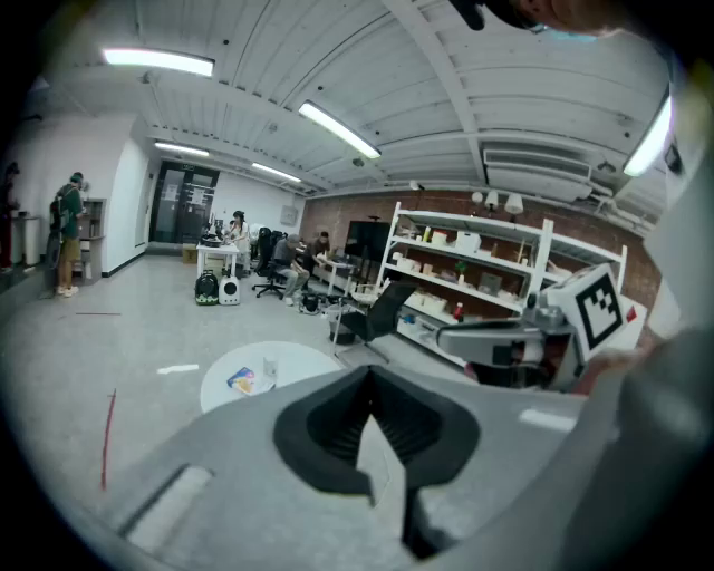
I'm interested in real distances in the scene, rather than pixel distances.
[INFO] dist the point at (291, 153) to the point at (495, 272): 437 cm
[INFO] pixel of the table: (293, 360)
[INFO] nearest to cam (the point at (235, 373)|the point at (362, 146)): The point at (235, 373)
